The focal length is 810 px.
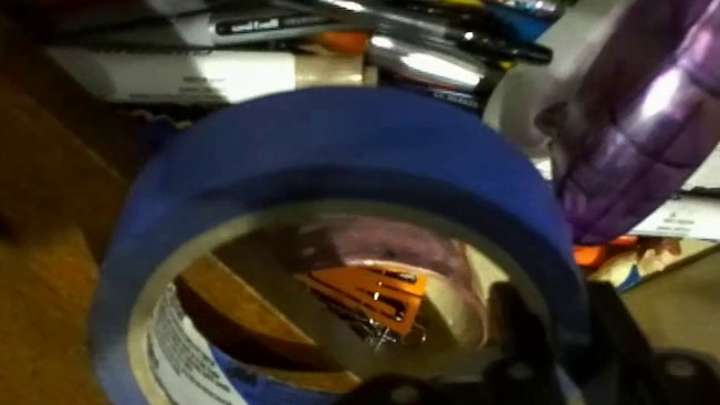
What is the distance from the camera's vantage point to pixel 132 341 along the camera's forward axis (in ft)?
0.50

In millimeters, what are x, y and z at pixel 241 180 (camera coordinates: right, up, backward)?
(-18, 3, -126)

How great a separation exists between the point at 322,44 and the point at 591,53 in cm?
8.6

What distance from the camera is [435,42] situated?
25.8 cm

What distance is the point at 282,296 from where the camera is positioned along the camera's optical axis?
203mm

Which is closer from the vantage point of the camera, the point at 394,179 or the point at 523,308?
the point at 394,179

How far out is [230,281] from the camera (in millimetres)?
191

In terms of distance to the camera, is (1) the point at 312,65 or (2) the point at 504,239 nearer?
(2) the point at 504,239

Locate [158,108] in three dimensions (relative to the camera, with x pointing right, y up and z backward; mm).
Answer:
(-67, 31, -277)

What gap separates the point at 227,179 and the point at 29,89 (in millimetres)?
61

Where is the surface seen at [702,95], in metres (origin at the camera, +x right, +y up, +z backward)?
(0.090, 0.028, -0.211)

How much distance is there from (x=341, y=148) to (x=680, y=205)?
0.706 ft

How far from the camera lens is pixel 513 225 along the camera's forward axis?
0.13 metres

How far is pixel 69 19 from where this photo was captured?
0.27m

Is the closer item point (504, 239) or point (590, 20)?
point (504, 239)

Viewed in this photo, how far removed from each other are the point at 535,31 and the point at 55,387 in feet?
0.59

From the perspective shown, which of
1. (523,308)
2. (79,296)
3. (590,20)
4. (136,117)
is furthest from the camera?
(136,117)

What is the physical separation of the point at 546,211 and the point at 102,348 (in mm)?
86

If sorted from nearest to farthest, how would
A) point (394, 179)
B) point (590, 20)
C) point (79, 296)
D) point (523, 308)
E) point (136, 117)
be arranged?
point (394, 179), point (523, 308), point (79, 296), point (590, 20), point (136, 117)

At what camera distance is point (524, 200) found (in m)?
0.13

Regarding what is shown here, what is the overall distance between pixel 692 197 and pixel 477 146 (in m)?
0.20

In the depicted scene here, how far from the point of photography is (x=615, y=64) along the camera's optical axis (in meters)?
0.22

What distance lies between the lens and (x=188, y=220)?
5.14 inches
